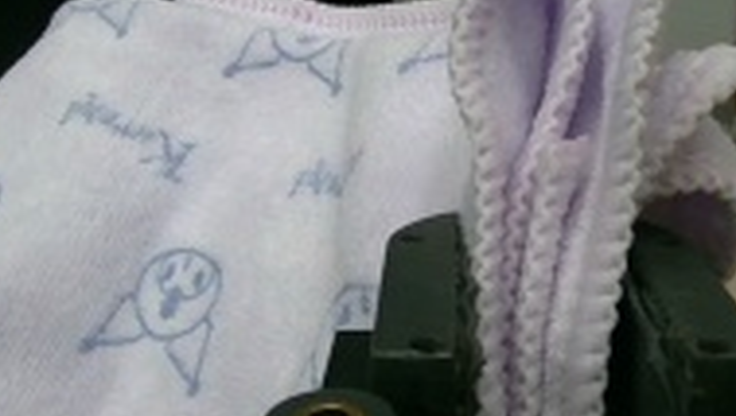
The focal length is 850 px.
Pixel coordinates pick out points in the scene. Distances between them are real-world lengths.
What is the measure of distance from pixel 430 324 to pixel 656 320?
22mm

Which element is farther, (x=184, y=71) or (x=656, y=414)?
(x=184, y=71)

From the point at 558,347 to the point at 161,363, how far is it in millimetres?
74

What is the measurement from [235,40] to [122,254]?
0.051 metres

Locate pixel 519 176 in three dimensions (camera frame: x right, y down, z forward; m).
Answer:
(0.016, -0.003, 0.089)

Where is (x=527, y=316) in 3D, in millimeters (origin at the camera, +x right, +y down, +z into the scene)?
(16, 11, 83)

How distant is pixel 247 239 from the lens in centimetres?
14.4

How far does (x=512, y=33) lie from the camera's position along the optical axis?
0.099 m

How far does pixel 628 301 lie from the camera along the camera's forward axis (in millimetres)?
83

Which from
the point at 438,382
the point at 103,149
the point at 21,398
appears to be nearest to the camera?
the point at 438,382

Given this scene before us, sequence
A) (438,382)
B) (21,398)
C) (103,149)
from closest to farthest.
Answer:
(438,382) < (21,398) < (103,149)

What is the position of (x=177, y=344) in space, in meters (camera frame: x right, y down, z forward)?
(-0.029, 0.021, 0.135)

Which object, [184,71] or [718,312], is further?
[184,71]

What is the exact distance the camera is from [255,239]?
0.144 metres

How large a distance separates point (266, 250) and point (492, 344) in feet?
0.212

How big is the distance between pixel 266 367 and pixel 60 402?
1.25 inches

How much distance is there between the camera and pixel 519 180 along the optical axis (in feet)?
0.292

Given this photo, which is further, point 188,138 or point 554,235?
point 188,138

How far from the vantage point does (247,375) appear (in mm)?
128

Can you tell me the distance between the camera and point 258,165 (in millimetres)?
156

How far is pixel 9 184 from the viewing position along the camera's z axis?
151mm

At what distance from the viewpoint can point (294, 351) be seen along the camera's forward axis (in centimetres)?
12.7
